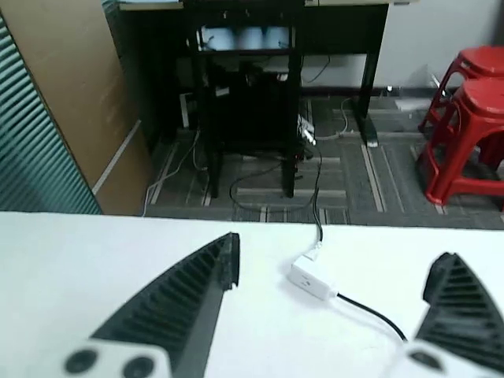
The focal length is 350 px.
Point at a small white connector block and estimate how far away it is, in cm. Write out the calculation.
Location: (307, 275)
Endpoints: (292, 264), (334, 291)
Size in pixels = √((334 − 292)² + (291 − 264)²) = 50 px
Actual size ≈ 5.2 cm
Distance from the camera = focal length × actual size / size in pixels = 350 × 5.2 / 50 = 36.4 cm
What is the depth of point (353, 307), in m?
0.380
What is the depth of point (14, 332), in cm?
38.2
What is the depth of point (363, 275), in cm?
40.6
